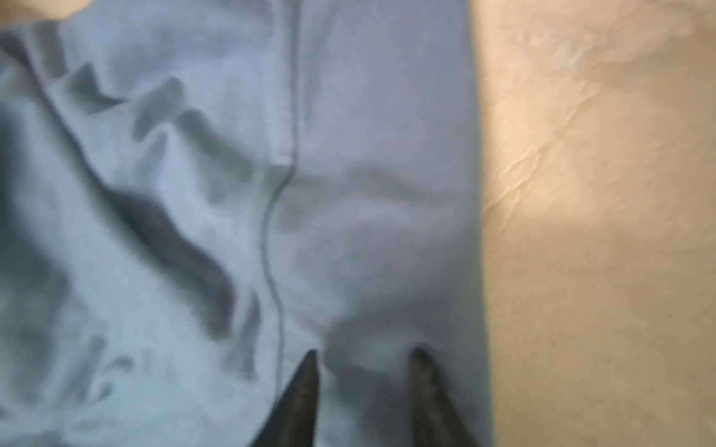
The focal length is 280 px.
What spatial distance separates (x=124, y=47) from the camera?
12.2 cm

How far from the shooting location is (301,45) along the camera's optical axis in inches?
4.02

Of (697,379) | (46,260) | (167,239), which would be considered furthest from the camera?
(46,260)

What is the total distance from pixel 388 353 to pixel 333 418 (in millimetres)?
31

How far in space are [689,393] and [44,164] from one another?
0.255 meters

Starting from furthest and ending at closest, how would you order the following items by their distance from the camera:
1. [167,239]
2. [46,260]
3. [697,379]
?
[46,260] → [167,239] → [697,379]

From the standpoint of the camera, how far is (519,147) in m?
0.088

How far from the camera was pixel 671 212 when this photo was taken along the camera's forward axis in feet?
0.249

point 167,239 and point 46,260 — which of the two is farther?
point 46,260

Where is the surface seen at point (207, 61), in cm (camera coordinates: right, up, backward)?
(-6.1, 6.2, -11.4)

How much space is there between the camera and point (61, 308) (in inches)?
5.43

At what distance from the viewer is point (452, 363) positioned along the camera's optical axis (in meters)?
0.092

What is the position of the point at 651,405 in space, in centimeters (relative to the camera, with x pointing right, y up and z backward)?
(8.1, -4.7, -7.8)

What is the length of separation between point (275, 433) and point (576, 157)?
0.348 feet

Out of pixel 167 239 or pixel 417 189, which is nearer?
pixel 417 189

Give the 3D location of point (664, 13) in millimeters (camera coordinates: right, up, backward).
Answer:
(87, 56, -76)

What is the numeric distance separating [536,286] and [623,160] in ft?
0.137

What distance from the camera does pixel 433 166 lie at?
9.4cm

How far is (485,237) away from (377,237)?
3.5 cm

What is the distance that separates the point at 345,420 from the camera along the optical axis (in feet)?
0.334

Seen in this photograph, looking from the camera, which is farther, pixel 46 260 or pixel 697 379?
pixel 46 260

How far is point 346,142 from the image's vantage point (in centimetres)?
10.0

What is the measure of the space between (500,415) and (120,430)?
0.505 feet
